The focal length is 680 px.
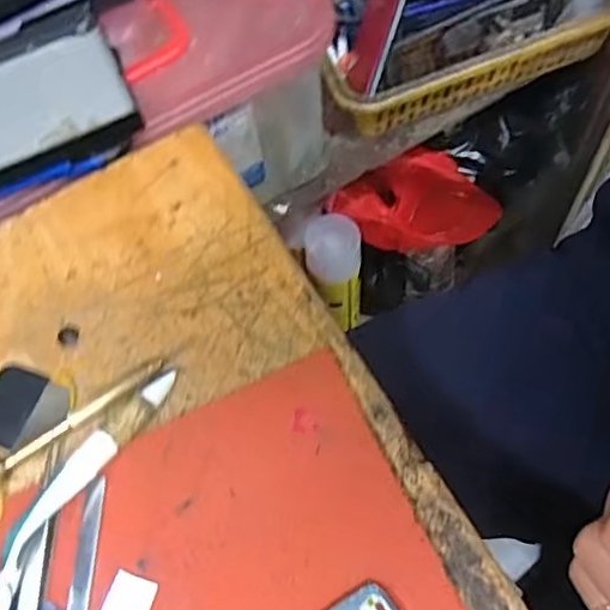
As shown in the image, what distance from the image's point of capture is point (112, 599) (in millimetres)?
271

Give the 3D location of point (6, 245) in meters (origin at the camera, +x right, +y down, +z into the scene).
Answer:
(-0.156, -0.030, 0.361)

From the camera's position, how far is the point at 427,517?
0.28 metres

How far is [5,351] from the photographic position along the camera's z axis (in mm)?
332

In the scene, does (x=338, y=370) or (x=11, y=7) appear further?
(x=11, y=7)

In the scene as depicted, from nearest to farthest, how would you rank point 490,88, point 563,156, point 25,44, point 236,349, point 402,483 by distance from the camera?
point 402,483
point 236,349
point 25,44
point 490,88
point 563,156

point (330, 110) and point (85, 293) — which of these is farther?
point (330, 110)

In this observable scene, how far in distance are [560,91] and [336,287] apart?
31.9 centimetres

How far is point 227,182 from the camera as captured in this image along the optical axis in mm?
366

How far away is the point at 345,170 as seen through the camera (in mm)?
582

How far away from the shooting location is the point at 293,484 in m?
0.29

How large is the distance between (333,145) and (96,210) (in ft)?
0.90

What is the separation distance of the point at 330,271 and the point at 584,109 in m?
0.33

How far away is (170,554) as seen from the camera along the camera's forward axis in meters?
0.28

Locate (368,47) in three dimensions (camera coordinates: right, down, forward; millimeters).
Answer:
(56, -223, 633)

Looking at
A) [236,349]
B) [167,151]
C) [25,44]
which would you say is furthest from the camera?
[25,44]

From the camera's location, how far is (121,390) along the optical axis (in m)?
0.31

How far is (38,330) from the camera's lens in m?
0.34

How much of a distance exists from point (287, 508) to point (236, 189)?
170 mm

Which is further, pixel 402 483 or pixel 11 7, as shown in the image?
pixel 11 7

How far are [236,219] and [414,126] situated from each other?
11.34 inches

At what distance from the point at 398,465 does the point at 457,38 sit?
1.240 feet

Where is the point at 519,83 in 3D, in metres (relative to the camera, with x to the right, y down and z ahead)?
(0.180, -0.182, 0.597)
